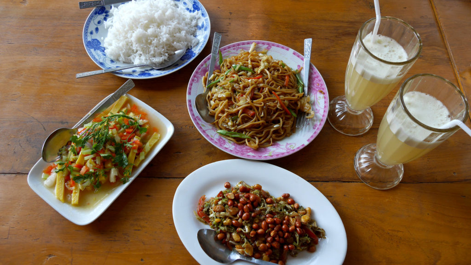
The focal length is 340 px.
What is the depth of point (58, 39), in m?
0.638
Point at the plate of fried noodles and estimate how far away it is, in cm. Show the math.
Position in the image: (258, 100)
Edges: (188, 87), (326, 112)
Size in the image = √((326 - 188)² + (112 - 87)²) = 140 px
Actual size ≈ 22.5 cm
Distance from the camera = focal length · actual size / size in the image = 340 · 22.5 / 140 = 54.6 cm
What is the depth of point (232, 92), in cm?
54.6
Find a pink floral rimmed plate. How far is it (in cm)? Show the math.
Position in the image: (278, 145)
Edges: (186, 101), (328, 107)
Size in the image = √((328 - 186)² + (107 - 101)²) = 142 px
Actual size ≈ 21.9 cm
Distance from the camera = focal length · actual size / size in the image = 340 · 21.9 / 142 = 52.4 cm
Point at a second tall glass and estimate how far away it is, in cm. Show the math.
Position in the image: (373, 72)
Edges: (339, 130), (403, 21)
Size in the image = √((403 - 339)² + (130 - 21)²) = 126 px
Actual size ≈ 17.1 cm
Distance from the camera = focal length · actual size / size in the image = 340 · 17.1 / 126 = 46.1 cm
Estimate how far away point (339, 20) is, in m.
0.660
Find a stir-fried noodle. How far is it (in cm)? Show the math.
Position in the image: (256, 98)
Edges: (206, 76), (311, 117)
Size in the image = √((311 - 206)² + (117 - 76)²) = 113 px
Actual size ≈ 18.0 cm
Distance from the camera = focal length · actual size / size in the image = 340 · 18.0 / 113 = 54.2 cm
